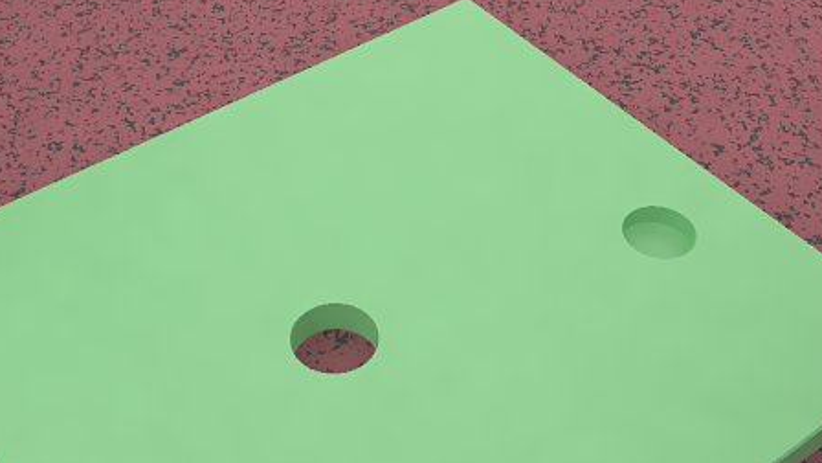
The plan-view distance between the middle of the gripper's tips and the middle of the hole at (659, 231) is 13 centimetres.
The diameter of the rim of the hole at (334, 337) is 2 centimetres.
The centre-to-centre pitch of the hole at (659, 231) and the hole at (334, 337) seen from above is 8 centimetres.
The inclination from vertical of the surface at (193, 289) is 90 deg.
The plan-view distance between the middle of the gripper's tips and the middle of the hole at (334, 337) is 8 centimetres.
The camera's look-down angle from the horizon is 46 deg.
